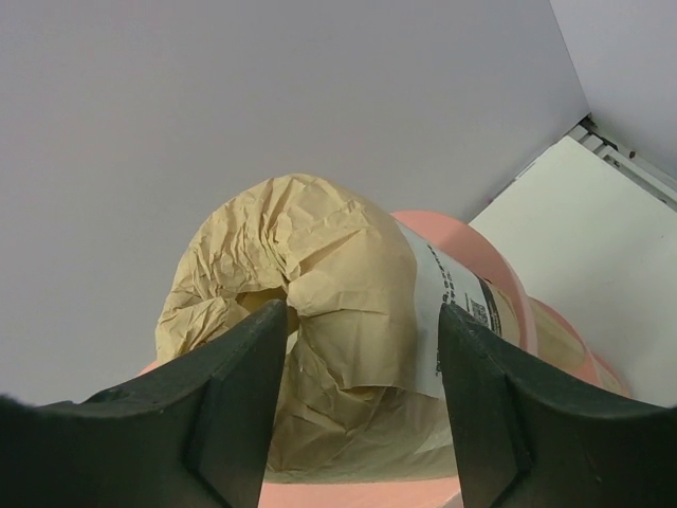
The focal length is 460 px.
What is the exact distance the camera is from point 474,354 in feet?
0.318

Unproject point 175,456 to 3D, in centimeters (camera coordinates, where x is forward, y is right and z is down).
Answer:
(6.5, -2.3, 2.8)

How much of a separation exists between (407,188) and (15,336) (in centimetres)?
48.2

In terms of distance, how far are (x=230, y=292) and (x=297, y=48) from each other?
0.325 m

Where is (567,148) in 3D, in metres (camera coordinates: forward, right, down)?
(0.624, 0.324, -0.149)

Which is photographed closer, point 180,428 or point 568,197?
point 180,428

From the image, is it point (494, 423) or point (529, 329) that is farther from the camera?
point (529, 329)

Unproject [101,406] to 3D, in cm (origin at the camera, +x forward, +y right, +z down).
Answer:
(6.5, -3.2, 2.1)

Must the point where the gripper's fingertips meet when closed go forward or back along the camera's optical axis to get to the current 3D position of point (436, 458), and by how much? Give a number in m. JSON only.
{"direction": "forward", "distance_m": 0.026}

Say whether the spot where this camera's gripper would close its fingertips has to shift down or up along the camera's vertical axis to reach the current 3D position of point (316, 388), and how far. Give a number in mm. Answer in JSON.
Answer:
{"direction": "down", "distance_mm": 22}

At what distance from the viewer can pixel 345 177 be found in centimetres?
54.7

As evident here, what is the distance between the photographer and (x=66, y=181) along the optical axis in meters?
0.428

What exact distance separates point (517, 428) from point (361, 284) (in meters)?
0.080

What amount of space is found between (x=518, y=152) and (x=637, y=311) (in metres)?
0.264

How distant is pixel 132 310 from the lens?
1.834 ft

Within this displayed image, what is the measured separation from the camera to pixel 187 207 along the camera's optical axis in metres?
0.496

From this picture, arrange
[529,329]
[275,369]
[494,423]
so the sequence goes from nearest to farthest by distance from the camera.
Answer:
1. [494,423]
2. [275,369]
3. [529,329]

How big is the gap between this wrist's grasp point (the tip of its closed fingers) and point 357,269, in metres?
0.014

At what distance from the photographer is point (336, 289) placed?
5.70 inches

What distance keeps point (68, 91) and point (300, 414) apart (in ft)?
1.206

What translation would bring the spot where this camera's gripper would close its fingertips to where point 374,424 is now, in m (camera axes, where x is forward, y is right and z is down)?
(-0.008, 0.004, 0.035)

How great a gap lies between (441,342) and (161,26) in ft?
1.195

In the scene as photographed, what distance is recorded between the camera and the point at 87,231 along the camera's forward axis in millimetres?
469

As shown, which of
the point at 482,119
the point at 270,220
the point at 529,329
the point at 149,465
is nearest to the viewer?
the point at 149,465

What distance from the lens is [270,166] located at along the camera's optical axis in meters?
0.498

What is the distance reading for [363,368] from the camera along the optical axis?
0.450 ft

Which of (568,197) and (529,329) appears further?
(568,197)
